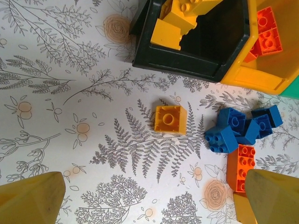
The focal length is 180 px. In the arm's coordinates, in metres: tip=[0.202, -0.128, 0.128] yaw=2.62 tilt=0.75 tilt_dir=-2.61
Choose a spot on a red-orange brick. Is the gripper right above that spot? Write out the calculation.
Red-orange brick: pixel (243, 166)
Spot straight below the gripper: (109, 162)
Offset right in the image ≈ 0.179 m
Offset up in the image ≈ -0.011 m
Image right, in the arm's axes = (cos(yaw), sin(yaw)) = (cos(2.62), sin(2.62)) = (-0.867, 0.498)
Image up, in the arm's axes = (-sin(yaw), cos(yaw)) = (-0.498, -0.867)
Move = offset right * image right + offset up * image up = 0.179 * (-0.867, 0.498) + (-0.011) * (-0.498, -0.867) = (-0.150, 0.099) m
Goal = tip + move = (0.202, -0.128) + (-0.150, 0.099) = (0.052, -0.029) m
Distance to move = sqrt((-0.150)^2 + 0.099^2) = 0.180 m
Lined up (within 0.02 m)? 0.180 >= 0.02, so no
